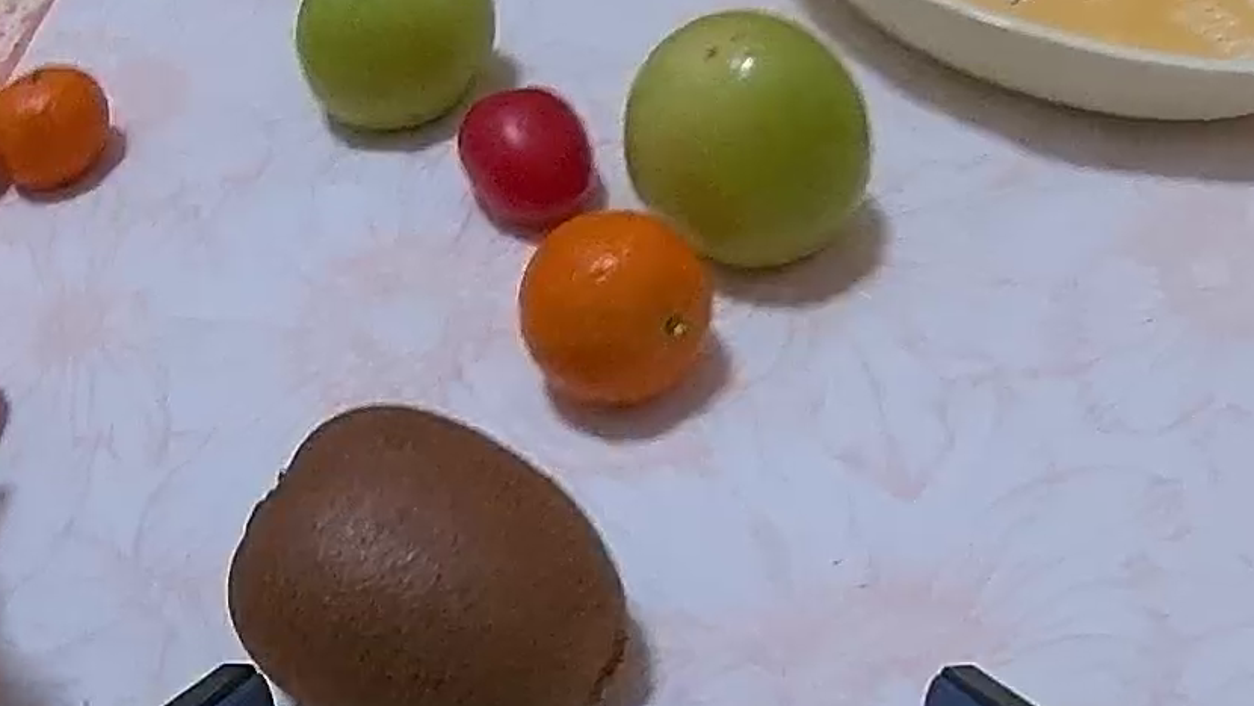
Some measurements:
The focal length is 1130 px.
### Which half of the picture would contain the apple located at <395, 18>, right or left, after a flip that keeps the left and right edges where they are?
left

### Someone behind the camera has a finger on the apple. Should I tell them to slide it left or right to reach the smooth orange located at <614, 298>?
right

### Would tapping the cream oval dish located at <1159, 59> from the left move it closer to the middle of the image?
no

